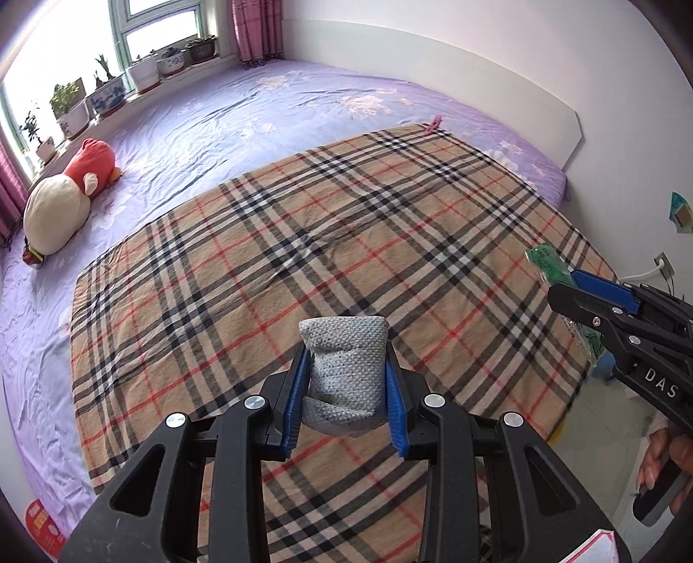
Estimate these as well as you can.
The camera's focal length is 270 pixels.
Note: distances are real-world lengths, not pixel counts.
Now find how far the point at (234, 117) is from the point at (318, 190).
~95.3 cm

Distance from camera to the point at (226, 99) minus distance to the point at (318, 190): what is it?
~72.1 cm

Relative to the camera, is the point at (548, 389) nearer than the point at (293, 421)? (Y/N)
N

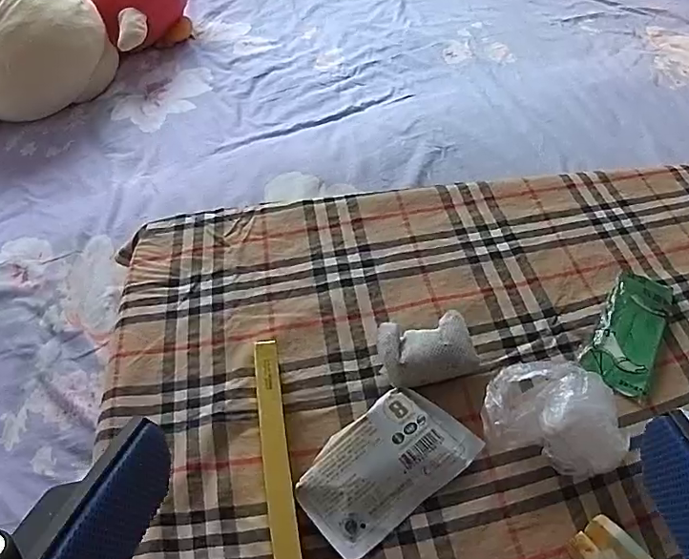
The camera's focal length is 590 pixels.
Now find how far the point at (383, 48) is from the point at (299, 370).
~86.3 cm

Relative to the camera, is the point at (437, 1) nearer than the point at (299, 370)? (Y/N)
N

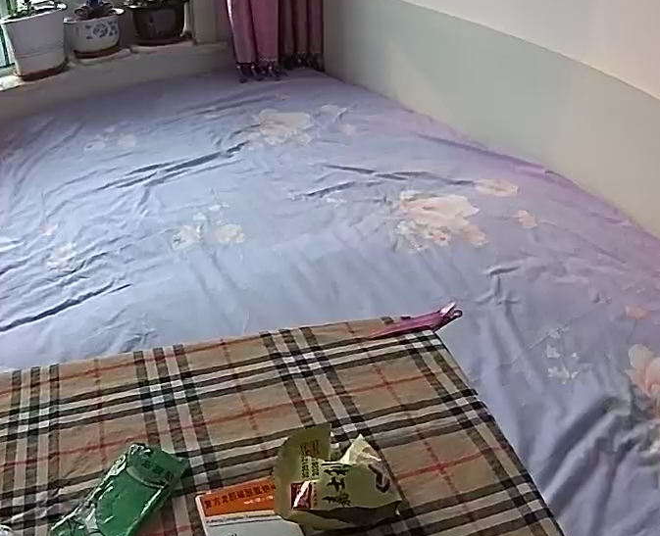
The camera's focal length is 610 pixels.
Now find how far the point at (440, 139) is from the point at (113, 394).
~126.7 cm

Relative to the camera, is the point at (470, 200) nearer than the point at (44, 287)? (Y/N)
N

